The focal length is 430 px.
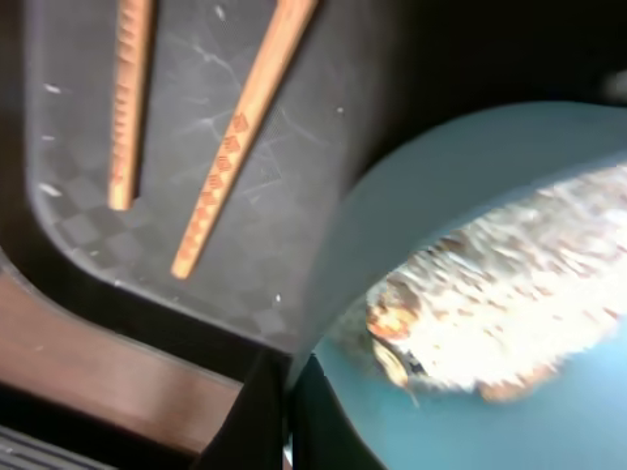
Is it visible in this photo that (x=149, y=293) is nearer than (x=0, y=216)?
No

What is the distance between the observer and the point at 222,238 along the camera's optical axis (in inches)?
5.75

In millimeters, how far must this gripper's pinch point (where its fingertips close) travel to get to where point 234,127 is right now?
65

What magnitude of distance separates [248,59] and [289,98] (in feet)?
0.05

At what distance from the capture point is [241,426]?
2.44 inches

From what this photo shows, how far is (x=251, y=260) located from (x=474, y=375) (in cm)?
8.4

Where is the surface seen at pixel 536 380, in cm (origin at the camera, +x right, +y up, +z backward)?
(7.2, -4.7, -14.3)

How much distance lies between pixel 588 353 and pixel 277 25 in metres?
0.13

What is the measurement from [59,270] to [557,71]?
0.17m

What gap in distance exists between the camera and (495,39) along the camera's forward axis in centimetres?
10.3

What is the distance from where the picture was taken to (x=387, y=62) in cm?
10.8

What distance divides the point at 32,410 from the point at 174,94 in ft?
0.72

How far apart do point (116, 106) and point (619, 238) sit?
143 millimetres

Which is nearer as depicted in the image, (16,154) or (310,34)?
(310,34)

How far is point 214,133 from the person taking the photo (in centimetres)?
12.4

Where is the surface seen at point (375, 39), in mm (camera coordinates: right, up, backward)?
(15, 48, -105)

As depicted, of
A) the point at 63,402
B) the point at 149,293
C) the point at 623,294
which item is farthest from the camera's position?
the point at 63,402

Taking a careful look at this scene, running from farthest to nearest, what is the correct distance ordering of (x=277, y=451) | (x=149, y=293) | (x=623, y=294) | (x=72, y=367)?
(x=72, y=367) > (x=149, y=293) > (x=623, y=294) > (x=277, y=451)

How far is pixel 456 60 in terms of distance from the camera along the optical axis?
0.11 meters

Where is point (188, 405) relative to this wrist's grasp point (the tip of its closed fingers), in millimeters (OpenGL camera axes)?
(-57, -54, -121)

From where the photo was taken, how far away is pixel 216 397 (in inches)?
8.20

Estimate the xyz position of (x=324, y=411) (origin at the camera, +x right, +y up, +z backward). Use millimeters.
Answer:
(2, -28, -66)

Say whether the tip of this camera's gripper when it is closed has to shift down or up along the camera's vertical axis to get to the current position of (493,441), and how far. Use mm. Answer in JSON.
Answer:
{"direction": "down", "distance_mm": 31}

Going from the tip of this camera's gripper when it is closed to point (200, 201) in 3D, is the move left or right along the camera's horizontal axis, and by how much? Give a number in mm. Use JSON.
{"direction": "left", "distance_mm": 26}

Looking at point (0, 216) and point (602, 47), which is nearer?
point (602, 47)

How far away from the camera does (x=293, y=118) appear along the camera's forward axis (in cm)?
11.9

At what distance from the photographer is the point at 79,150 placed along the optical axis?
0.13 metres
